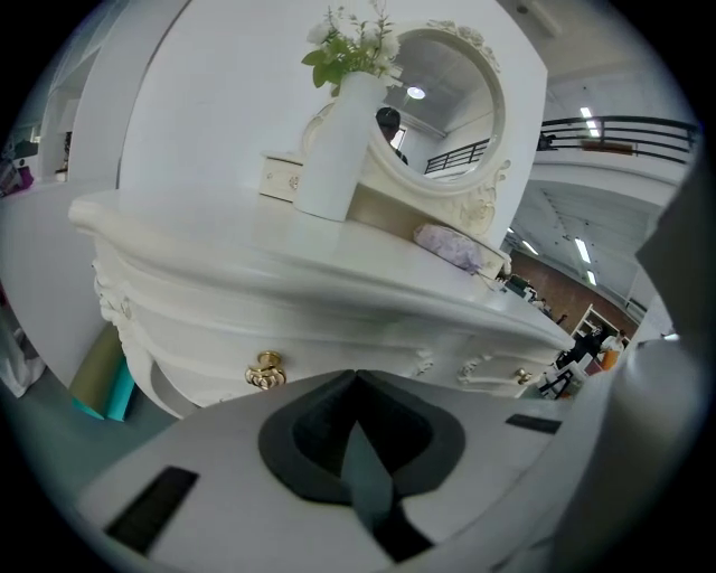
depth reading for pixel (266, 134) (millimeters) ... 332
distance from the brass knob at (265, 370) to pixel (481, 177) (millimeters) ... 690
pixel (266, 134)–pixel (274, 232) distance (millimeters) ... 453
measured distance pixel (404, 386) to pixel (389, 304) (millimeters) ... 48
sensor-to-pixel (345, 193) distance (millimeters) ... 248
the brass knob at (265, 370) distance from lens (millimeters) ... 98
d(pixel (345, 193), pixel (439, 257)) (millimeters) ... 238
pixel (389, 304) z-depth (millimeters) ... 102
